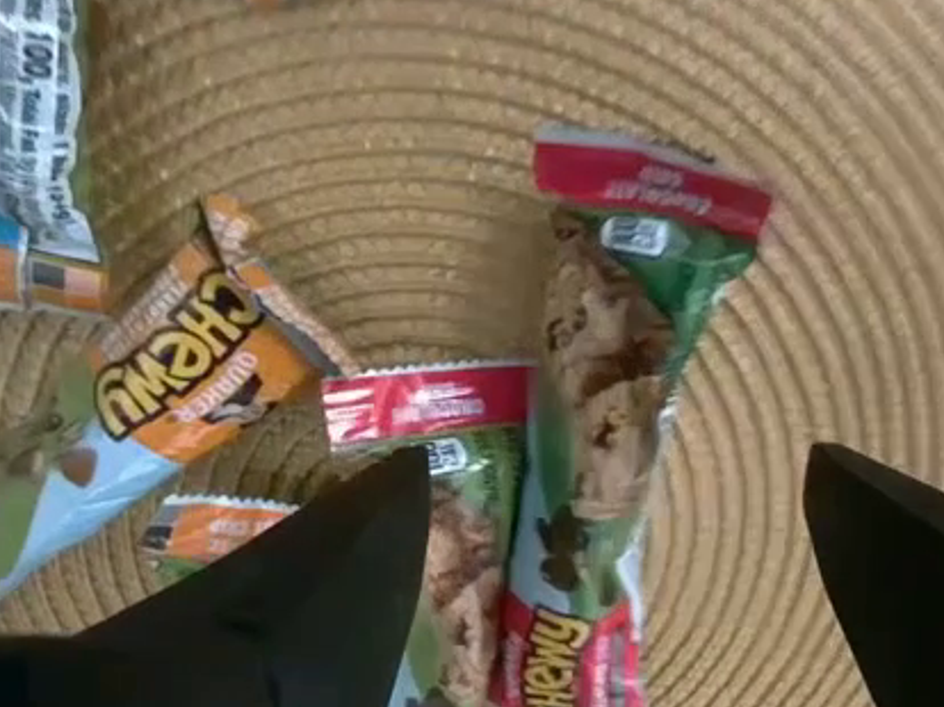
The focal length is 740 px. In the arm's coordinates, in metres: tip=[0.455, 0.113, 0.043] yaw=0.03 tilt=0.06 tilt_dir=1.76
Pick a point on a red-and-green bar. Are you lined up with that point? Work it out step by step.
Red-and-green bar: at (612, 368)
Going straight down, the gripper lands at: (609, 404)
Offset right in the picture: about 0.000 m
Offset up in the picture: about 0.006 m
Picture right, in the arm's axes = (cos(yaw), sin(yaw)) = (cos(0.03), sin(0.03)) = (1.000, 0.030)
Picture up, in the arm's axes = (-sin(yaw), cos(yaw)) = (-0.030, 1.000)
Move = offset right * picture right + offset up * picture up = 0.000 * (1.000, 0.030) + 0.006 * (-0.030, 1.000) = (0.000, 0.006) m
Goal = tip + move = (0.455, 0.113) + (0.000, 0.006) = (0.455, 0.119) m
Length of the move = sqrt(0.000^2 + 0.006^2) = 0.006 m
Lined up (within 0.02 m)? 0.006 < 0.02, so yes
